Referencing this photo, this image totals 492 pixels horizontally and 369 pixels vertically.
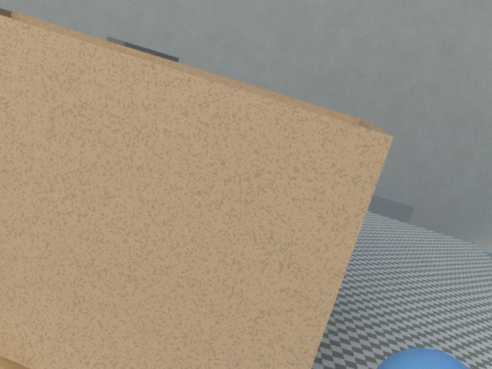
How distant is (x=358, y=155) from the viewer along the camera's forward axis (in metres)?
0.231

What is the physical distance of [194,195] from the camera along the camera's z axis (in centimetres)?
24.8

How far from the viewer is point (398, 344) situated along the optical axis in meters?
0.456

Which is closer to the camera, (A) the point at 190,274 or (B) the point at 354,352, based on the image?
(A) the point at 190,274

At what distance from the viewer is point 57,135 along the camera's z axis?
0.844 ft

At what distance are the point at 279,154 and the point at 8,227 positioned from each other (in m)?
0.144

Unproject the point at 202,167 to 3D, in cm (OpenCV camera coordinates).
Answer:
(-2.0, -0.8, 24.6)

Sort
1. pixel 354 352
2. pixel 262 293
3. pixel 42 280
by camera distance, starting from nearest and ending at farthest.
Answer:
pixel 262 293 → pixel 42 280 → pixel 354 352

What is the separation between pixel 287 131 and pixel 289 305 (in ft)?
0.264

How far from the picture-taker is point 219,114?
241 mm

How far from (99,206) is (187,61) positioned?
3726mm

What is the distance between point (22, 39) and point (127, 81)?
57mm

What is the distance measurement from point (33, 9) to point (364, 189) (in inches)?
147.58

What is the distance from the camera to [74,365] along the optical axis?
10.76 inches

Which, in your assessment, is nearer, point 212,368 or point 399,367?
point 212,368

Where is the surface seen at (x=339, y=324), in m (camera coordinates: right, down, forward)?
(0.081, 0.121, 0.459)

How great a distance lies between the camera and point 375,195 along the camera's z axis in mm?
1866

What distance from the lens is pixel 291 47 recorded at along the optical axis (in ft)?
13.260

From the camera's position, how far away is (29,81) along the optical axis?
10.08 inches

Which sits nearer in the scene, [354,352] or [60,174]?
[60,174]

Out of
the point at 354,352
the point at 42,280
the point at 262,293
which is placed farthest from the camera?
the point at 354,352

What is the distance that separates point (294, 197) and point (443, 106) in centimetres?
467.2

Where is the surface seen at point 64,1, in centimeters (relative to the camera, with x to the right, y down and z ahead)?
(-120.4, -121.4, 353.1)
